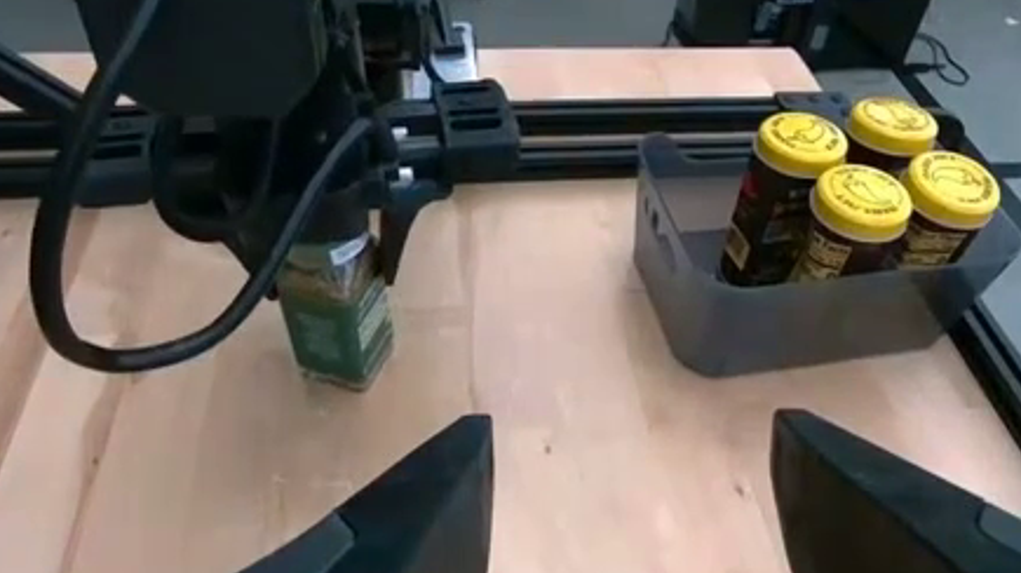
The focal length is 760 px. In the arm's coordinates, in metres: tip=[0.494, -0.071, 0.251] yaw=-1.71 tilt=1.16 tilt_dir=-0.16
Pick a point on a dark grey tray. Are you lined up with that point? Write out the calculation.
Dark grey tray: pixel (820, 322)
Going straight down, the gripper lands: below the image
Error right in the image: about 0.142 m
Error up in the image: about 0.229 m
Image right, in the arm's axes = (cos(yaw), sin(yaw)) = (cos(-1.71), sin(-1.71)) = (-0.139, -0.990)
Image up, in the arm's axes = (-sin(yaw), cos(yaw)) = (0.990, -0.139)
Move = error right * image right + error up * image up = 0.142 * (-0.139, -0.990) + 0.229 * (0.990, -0.139) = (0.207, -0.172) m
Target = tip + move = (0.494, -0.071) + (0.207, -0.172) = (0.701, -0.243) m
Distance to move = sqrt(0.207^2 + (-0.172)^2) = 0.269 m
Lined up (within 0.02 m)? 0.269 >= 0.02, so no
